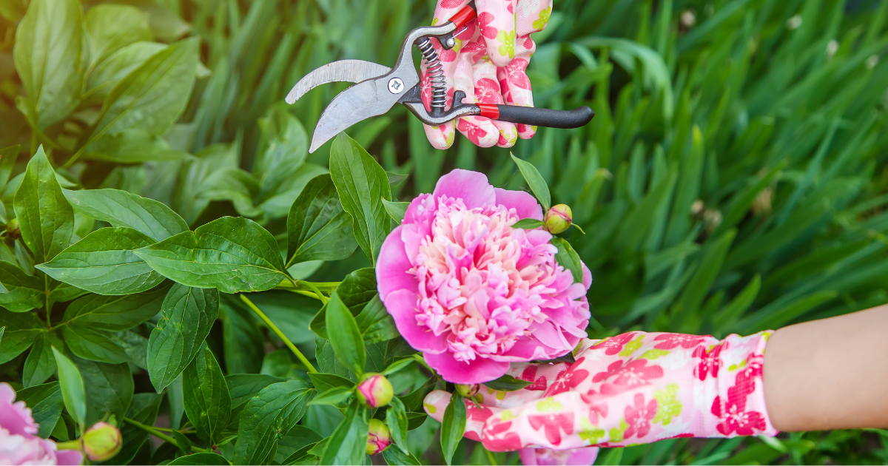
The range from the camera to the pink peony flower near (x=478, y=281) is 37 centimetres.
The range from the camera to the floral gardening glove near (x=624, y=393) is 42 centimetres.
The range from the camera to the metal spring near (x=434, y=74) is 50 centimetres.
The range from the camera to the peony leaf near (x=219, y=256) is 40 centimetres.
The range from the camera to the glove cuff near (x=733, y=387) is 43 centimetres.
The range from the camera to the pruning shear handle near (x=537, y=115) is 52 centimetres.
